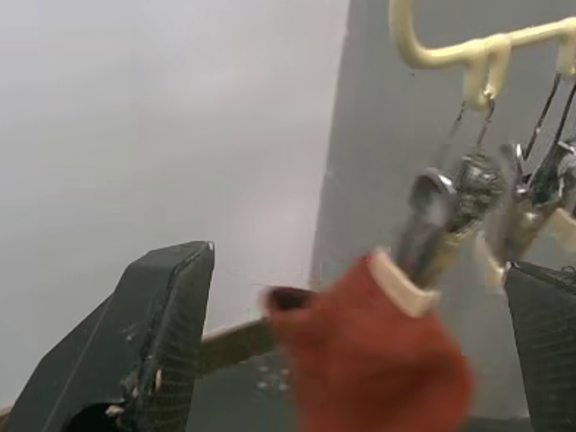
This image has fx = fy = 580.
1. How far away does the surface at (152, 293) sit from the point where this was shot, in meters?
0.079 m.
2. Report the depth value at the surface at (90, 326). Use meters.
0.074 m.
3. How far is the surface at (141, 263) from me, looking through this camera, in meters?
0.087 m.
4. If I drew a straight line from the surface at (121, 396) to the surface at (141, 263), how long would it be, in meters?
0.027 m.
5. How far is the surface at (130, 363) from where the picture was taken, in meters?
0.067 m.
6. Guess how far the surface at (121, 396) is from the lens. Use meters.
0.063 m.
